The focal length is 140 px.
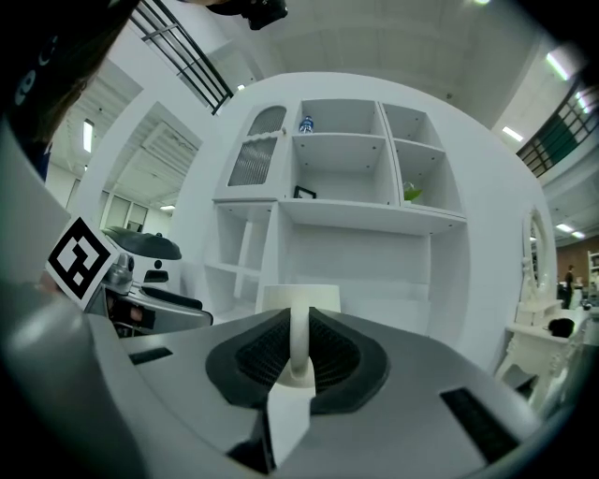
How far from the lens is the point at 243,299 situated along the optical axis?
2.278 ft

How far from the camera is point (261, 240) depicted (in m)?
0.741

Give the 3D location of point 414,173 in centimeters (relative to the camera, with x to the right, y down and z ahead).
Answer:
(59.3, -33.7, 57.9)

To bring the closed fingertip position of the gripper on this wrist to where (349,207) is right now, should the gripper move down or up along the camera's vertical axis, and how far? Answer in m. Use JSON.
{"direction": "up", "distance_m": 0.153}

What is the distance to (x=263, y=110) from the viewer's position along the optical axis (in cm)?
61.1

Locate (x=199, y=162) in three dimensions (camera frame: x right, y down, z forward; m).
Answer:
(-1.081, -0.822, 1.232)

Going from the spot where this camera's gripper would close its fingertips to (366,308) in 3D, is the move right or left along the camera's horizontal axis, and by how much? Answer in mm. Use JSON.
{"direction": "right", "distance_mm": 288}

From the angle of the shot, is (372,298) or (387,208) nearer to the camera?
(387,208)

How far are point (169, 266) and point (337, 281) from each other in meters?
0.984

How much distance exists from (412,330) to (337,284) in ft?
1.351

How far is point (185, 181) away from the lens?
48.55 inches

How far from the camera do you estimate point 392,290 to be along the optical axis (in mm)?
568

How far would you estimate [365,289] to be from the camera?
1.966ft

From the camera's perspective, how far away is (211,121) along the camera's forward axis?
1375 mm

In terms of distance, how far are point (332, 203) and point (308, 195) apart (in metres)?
0.278

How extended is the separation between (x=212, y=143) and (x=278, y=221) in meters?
1.533

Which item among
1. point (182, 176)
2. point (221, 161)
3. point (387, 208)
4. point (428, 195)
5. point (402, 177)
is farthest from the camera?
point (182, 176)

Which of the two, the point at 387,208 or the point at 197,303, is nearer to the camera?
the point at 197,303

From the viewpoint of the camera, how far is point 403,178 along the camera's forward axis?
0.623m

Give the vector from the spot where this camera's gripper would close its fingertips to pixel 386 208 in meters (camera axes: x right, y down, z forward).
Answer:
(0.277, -0.148, 0.293)

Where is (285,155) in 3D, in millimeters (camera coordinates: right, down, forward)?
(-54, -318, 498)

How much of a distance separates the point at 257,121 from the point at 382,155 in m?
0.633

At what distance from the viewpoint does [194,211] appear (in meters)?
1.054

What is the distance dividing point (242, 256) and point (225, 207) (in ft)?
0.964

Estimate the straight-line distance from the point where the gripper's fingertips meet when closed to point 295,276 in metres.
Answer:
0.592

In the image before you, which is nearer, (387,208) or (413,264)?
(387,208)

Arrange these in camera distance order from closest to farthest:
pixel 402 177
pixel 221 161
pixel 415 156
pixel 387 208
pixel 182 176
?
pixel 387 208 < pixel 415 156 < pixel 402 177 < pixel 221 161 < pixel 182 176
